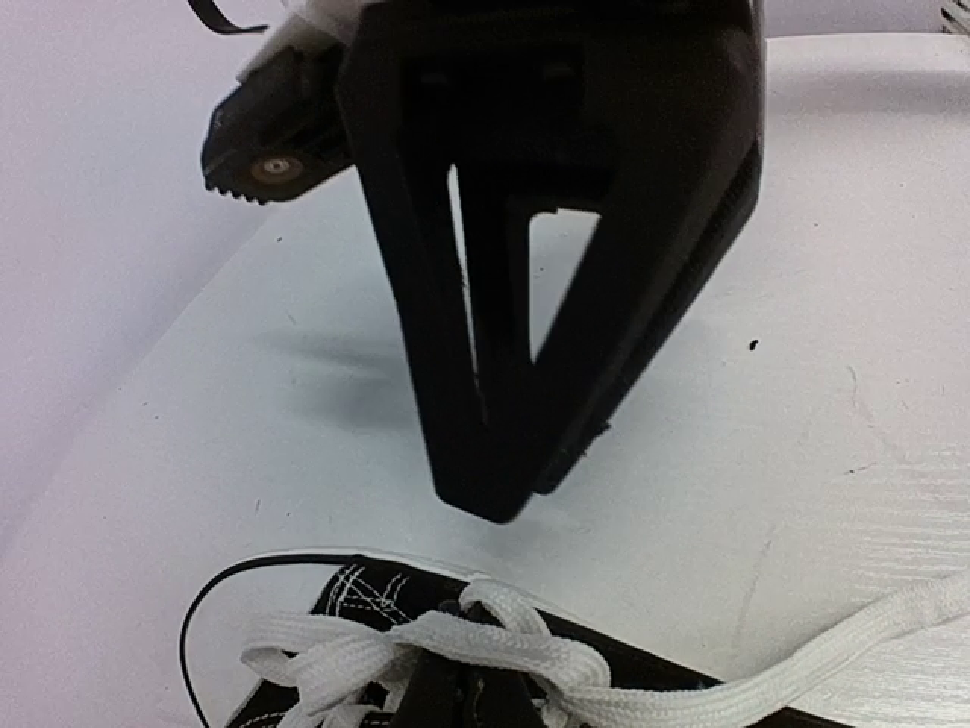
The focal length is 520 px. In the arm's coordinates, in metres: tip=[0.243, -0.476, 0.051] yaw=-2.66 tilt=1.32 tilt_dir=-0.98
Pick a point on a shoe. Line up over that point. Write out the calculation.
Shoe: pixel (405, 643)
Spot straight below the gripper: (546, 668)
Offset right in the picture ≈ -0.011 m
Offset up in the picture ≈ -0.007 m (measured in the arm's xy plane; from this camera angle, the point appears above the landing spot)
Picture right, in the arm's axes = (cos(yaw), sin(yaw)) = (cos(-2.66), sin(-2.66)) = (-0.886, -0.463)
Picture up, in the arm's axes = (-sin(yaw), cos(yaw)) = (0.463, -0.886)
Move = offset right · picture right + offset up · picture up = -0.011 · (-0.886, -0.463) + (-0.007) · (0.463, -0.886) = (0.007, 0.011) m
Goal = tip + move = (0.243, -0.476) + (0.007, 0.011) = (0.250, -0.465) m
Length of the move = √(0.007² + 0.011²) = 0.013 m
Lined up before the move (within 0.02 m)? 0.013 < 0.02, so yes
